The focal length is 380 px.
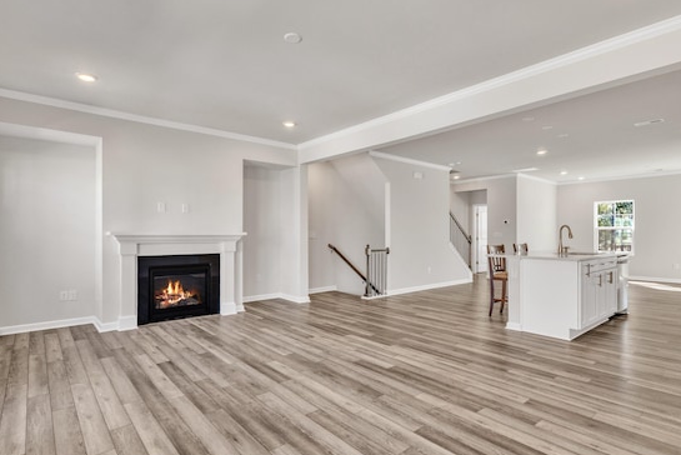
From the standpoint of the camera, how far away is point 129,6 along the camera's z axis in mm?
2663

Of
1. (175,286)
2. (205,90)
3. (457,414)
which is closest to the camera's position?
(457,414)

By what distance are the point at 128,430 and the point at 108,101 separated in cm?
375

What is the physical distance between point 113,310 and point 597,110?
6517mm

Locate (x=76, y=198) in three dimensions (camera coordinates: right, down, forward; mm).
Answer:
(-3472, -379, 4999)

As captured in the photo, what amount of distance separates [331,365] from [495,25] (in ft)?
10.0

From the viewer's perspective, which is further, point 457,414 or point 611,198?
point 611,198

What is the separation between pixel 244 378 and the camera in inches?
123

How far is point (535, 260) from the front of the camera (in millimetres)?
4674

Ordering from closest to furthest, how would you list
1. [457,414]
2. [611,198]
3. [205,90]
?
[457,414] < [205,90] < [611,198]

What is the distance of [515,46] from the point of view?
328 cm

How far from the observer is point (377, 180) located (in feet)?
24.6

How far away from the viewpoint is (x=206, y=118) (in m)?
5.13

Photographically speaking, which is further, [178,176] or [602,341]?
[178,176]

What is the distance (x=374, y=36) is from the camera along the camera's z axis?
3.12 metres

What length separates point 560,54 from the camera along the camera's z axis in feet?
11.1

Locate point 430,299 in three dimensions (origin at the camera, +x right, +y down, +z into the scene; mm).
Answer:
(1622, 1313, 6964)

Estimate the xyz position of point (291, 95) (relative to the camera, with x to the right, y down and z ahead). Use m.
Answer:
(-0.55, -1.47, 4.36)

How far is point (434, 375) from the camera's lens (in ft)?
10.6

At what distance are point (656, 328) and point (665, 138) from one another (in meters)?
3.26

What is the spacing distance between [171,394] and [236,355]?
0.93m

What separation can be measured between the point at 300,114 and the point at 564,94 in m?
2.92

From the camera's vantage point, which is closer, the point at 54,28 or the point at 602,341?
the point at 54,28
